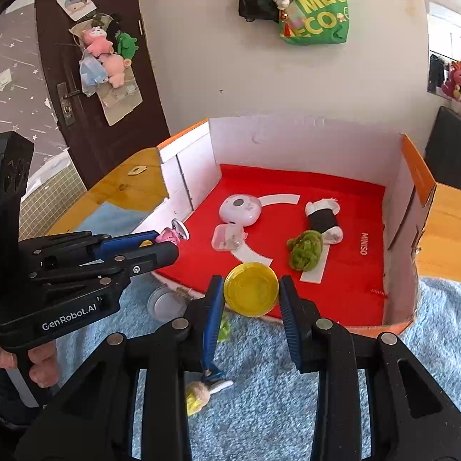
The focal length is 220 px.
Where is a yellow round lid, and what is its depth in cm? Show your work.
Location: (250, 293)
Edge pixels: (251, 262), (251, 317)
Span in the image = 317 − 262 = 55 px
True span ≈ 3.1 cm
Depth = focal length × true span / span in the image = 220 × 3.1 / 55 = 12.4 cm
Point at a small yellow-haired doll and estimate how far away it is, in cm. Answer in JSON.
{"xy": [199, 396], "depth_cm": 12.4}
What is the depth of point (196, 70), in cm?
112.8
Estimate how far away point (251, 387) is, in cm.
14.1
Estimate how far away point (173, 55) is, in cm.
107.6
